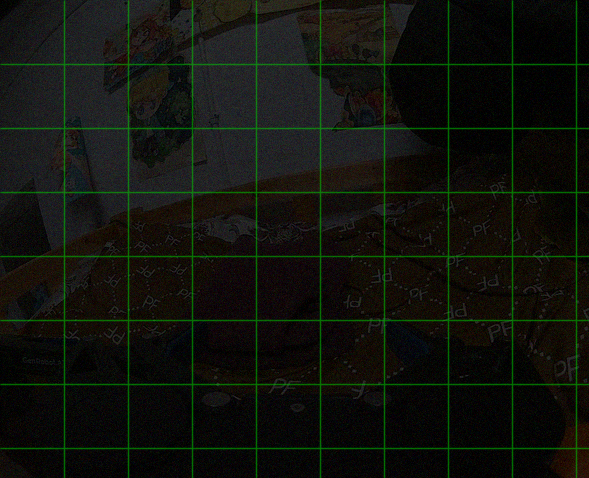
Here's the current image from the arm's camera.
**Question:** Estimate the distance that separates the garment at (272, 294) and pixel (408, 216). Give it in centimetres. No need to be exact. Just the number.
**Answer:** 27

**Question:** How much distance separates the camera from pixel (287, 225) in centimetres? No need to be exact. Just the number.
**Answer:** 65

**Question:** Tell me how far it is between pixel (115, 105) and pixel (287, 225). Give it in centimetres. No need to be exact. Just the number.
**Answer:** 77

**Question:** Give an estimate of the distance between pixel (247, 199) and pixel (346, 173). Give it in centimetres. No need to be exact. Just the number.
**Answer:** 26

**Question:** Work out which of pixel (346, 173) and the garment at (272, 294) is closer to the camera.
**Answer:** garment at (272, 294)

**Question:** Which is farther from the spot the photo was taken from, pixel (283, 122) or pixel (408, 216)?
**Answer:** pixel (283, 122)

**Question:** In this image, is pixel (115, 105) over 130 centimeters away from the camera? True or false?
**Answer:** False

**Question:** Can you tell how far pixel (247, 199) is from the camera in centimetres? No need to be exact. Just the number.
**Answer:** 68

